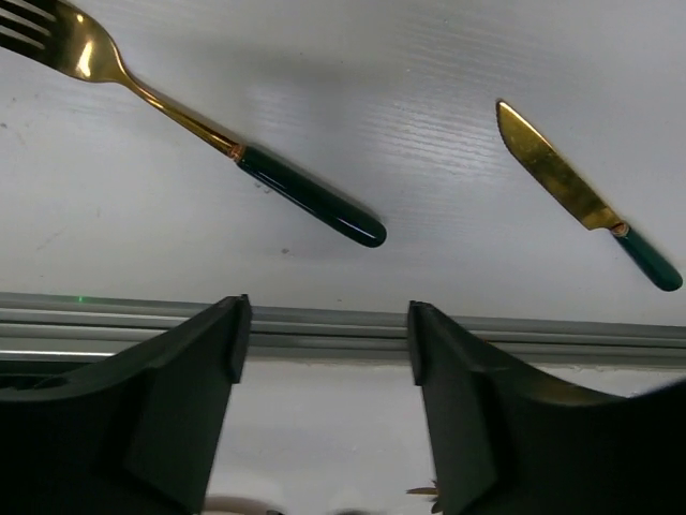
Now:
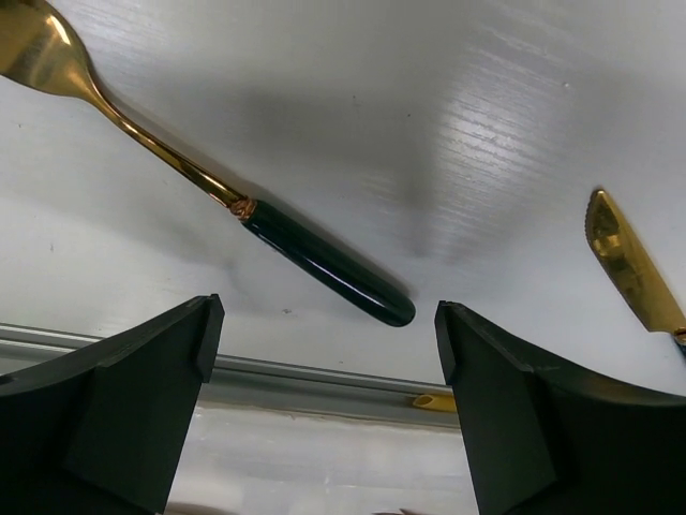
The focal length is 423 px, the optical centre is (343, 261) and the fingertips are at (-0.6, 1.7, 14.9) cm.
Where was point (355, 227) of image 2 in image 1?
[324, 162]
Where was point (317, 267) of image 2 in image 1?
[301, 198]
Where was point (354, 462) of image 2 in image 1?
[370, 416]
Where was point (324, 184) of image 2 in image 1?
[292, 126]
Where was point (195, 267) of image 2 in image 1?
[208, 216]
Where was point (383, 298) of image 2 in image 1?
[359, 224]
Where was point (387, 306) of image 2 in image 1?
[363, 230]
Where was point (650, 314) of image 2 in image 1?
[583, 213]
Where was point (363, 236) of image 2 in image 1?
[332, 169]
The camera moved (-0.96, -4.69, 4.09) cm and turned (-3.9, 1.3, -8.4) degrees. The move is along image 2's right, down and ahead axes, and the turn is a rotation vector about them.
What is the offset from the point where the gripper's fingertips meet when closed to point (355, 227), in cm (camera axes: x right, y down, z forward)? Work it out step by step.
Match in image 1: (324, 162)
Lens distortion: small
Without the rotation = (324, 162) rotated by (3.9, -1.3, 8.4) degrees = (331, 129)
Parallax in y = 129 - 227 = -98 px
Pixels from centre = 129 - 261 = -132 px
Depth = (focal length * move down - pixels from centre * move ahead) / parallax = (423 * (-4.69) - (-132) * 4.09) / (-98) = (-1983.87 - (-539.88)) / (-98) = -1443.99 / (-98) = 14.7 cm
Right of the camera = (x - centre x) * depth / focal length = (355 - 343) * 14.7 / 423 = 0.4 cm
Down from the camera = (y - centre y) * depth / focal length = (227 - 261) * 14.7 / 423 = -1.2 cm
From the fingertips = (right, down, depth) - fingertips = (0.4, -1.2, 14.7) - (-0.6, 1.7, 14.9) = (1.0, -2.9, -0.2) cm
If I closed now, would that point be between the fingertips? no
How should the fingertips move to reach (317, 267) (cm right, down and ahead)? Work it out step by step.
Match in image 1: (301, 198)
Lens distortion: small
Without the rotation = (301, 198) rotated by (3.9, -1.3, 8.4) degrees = (303, 162)
Parallax in y = 162 - 267 = -105 px
Pixels from centre = 162 - 261 = -99 px
Depth = (focal length * move down - pixels from centre * move ahead) / parallax = (423 * (-4.69) - (-99) * 4.09) / (-105) = (-1983.87 - (-404.91)) / (-105) = -1578.96 / (-105) = 15.0 cm
Right of the camera = (x - centre x) * depth / focal length = (317 - 343) * 15.0 / 423 = -0.9 cm
Down from the camera = (y - centre y) * depth / focal length = (267 - 261) * 15.0 / 423 = 0.2 cm
From the fingertips = (right, down, depth) - fingertips = (-0.9, 0.2, 15.0) - (-0.6, 1.7, 14.9) = (-0.3, -1.5, 0.1) cm
If I closed now, would that point be between the fingertips? maybe
